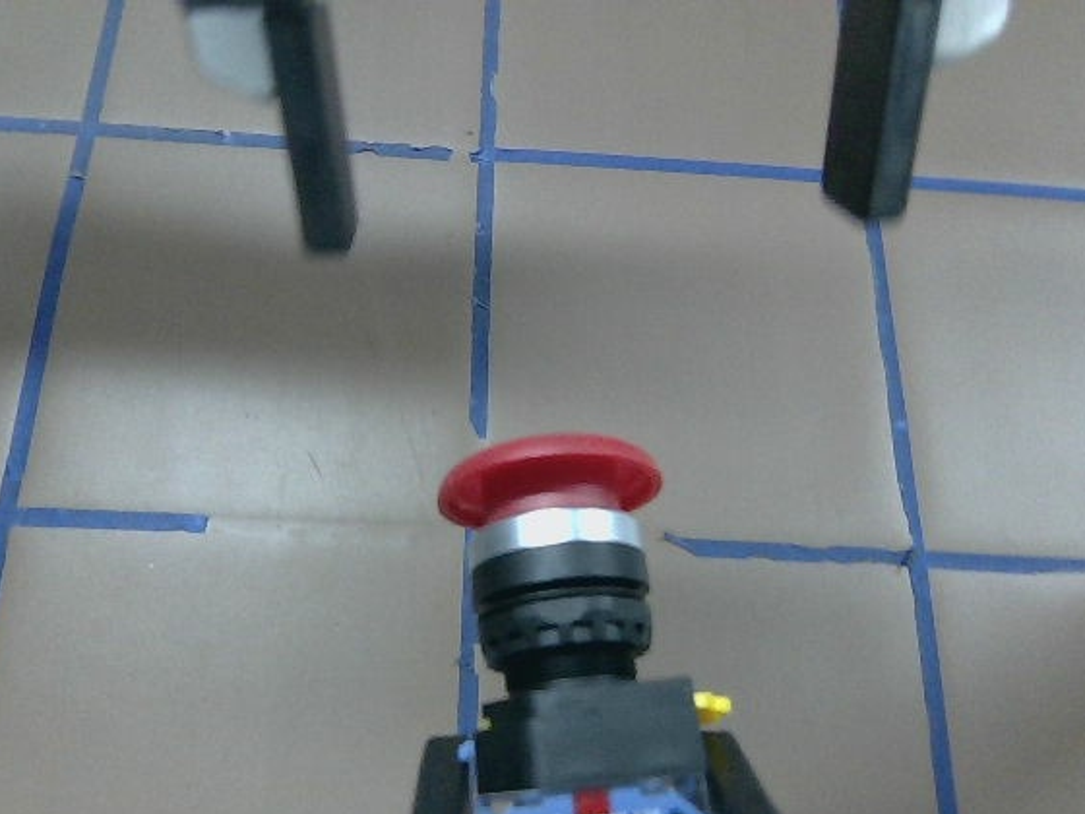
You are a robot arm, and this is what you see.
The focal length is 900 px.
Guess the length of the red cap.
40 millimetres
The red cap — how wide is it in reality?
13 millimetres
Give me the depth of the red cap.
162 millimetres
